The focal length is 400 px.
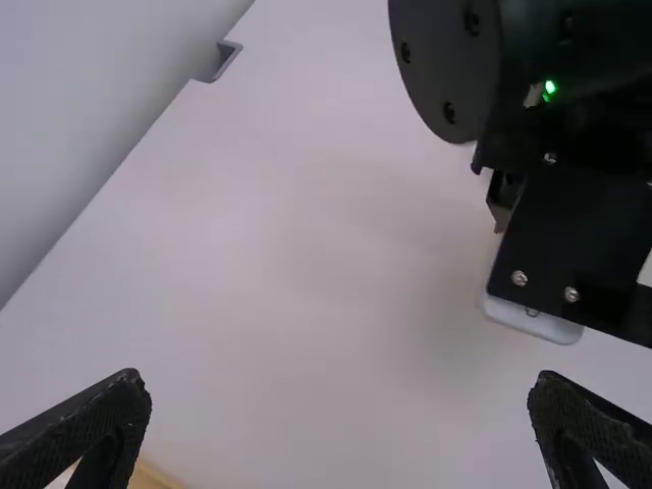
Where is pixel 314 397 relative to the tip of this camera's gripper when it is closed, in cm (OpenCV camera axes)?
(-1.5, 7.2, 18.7)

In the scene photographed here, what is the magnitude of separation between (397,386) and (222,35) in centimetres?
45.1

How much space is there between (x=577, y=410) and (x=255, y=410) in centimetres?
24.4

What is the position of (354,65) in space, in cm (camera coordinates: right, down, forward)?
(2.0, -19.5, 42.3)

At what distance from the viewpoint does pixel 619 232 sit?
14.4 centimetres

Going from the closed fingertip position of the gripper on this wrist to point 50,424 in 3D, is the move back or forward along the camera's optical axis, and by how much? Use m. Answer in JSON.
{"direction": "back", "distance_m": 0.029}

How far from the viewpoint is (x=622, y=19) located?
0.085m

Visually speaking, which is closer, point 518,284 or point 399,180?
point 518,284

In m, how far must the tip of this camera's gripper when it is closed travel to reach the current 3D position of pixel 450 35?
0.090

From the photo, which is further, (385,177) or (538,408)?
(385,177)

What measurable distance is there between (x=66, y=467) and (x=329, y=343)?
0.236m

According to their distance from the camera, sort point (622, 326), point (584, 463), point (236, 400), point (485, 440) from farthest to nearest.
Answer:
point (236, 400) > point (485, 440) > point (622, 326) > point (584, 463)

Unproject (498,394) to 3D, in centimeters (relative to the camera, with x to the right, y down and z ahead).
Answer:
(11.3, 10.1, 27.2)

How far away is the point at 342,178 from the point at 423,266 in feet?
0.358

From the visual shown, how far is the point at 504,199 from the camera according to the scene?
0.198 m

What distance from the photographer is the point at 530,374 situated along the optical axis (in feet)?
0.906

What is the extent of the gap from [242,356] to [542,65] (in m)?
0.271

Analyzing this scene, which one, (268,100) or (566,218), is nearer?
(566,218)

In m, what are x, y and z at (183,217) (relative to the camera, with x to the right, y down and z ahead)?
(-0.137, -0.028, 0.359)

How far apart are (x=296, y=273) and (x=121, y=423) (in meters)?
0.242

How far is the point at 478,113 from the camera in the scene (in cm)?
9.7

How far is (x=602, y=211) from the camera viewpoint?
145mm

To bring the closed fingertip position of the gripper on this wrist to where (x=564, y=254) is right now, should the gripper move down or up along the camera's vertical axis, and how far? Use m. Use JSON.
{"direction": "up", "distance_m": 0.032}

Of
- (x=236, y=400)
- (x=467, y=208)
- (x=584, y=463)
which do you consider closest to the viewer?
(x=584, y=463)

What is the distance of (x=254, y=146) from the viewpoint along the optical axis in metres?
0.387

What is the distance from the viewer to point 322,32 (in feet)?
1.479

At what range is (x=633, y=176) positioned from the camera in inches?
5.59
